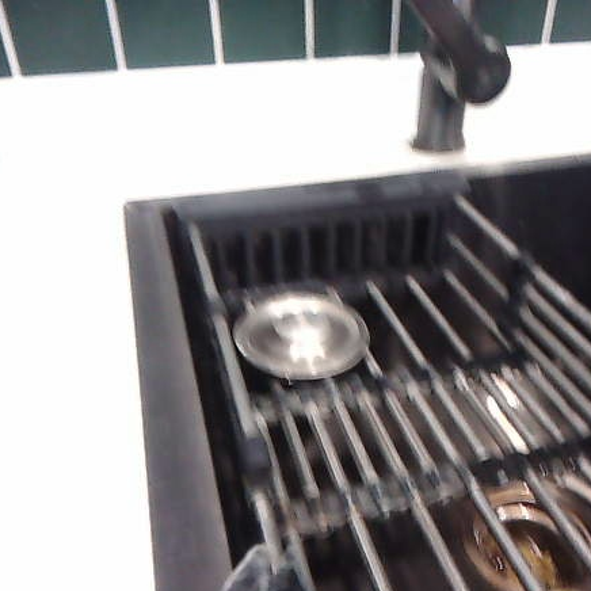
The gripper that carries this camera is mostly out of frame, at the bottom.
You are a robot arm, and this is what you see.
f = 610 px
- How far does the arm still need to advance before the fingertips are even with the brass-coloured drain at pixel x=538, y=544?
a) 13.6 centimetres
b) 26.4 centimetres
c) 7.0 centimetres
d) 51.3 centimetres
- b)
- Where's the brass-coloured drain at pixel x=538, y=544 relative to the claw, left or right?
a) right
b) left
- a)
- Distance, please: fingertips to the round shiny metal disc at pixel x=300, y=336.
a) 20.7 centimetres
b) 14.6 centimetres
c) 29.3 centimetres
- c)
